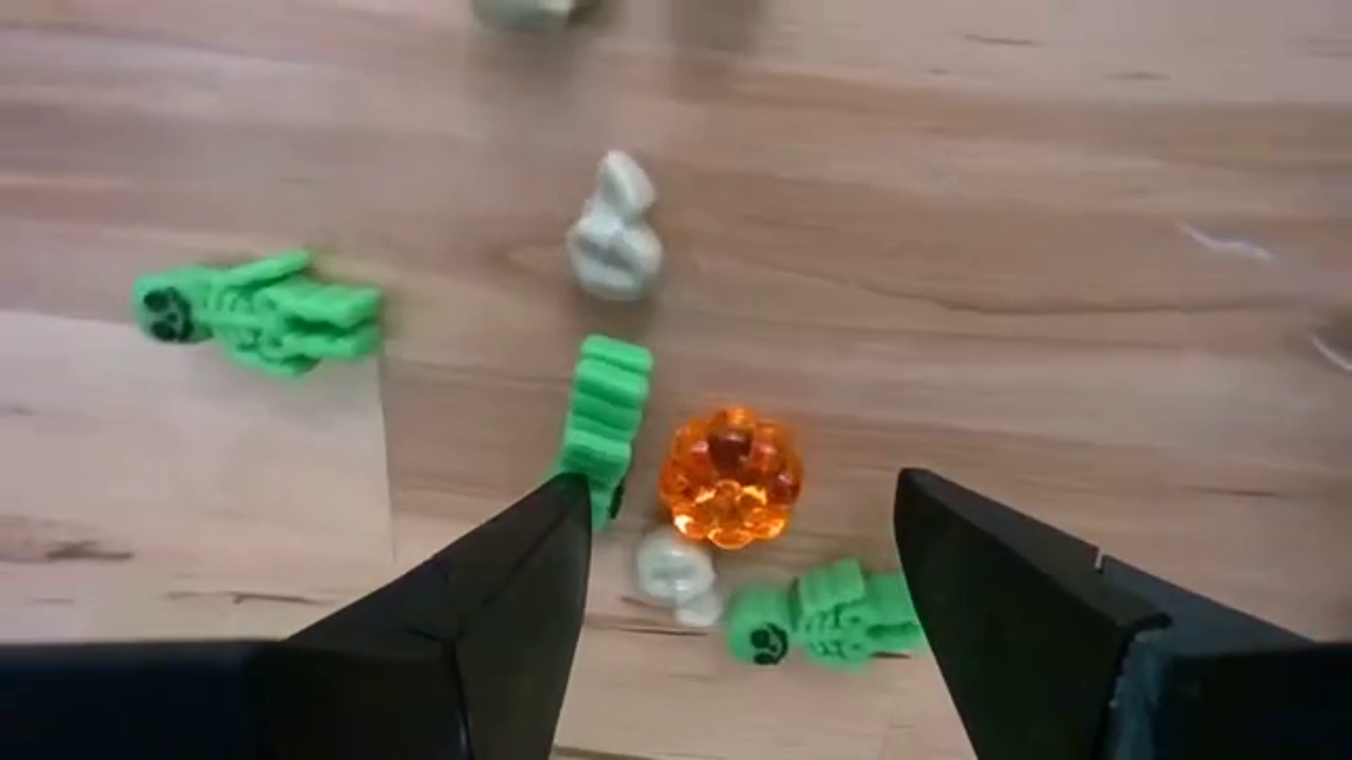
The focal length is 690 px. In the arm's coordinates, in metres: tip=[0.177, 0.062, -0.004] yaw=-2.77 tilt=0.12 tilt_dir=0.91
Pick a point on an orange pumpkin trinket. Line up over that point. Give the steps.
Orange pumpkin trinket: pixel (727, 476)
Where the gripper would land: (755, 495)
Error right in the image ~ -0.005 m
Error up in the image ~ 0.004 m
Image right, in the arm's axes = (cos(yaw), sin(yaw)) = (cos(-2.77), sin(-2.77)) = (-0.932, -0.363)
Image up, in the arm's axes = (-sin(yaw), cos(yaw)) = (0.363, -0.932)
Move = error right * image right + error up * image up = -0.005 * (-0.932, -0.363) + 0.004 * (0.363, -0.932) = (0.006, -0.002) m
Target = tip + move = (0.177, 0.062) + (0.006, -0.002) = (0.183, 0.060) m
Length of the move = sqrt(0.006**2 + (-0.002)**2) = 0.006 m
Lined up to begin with (within 0.02 m)? 0.006 < 0.02, so yes
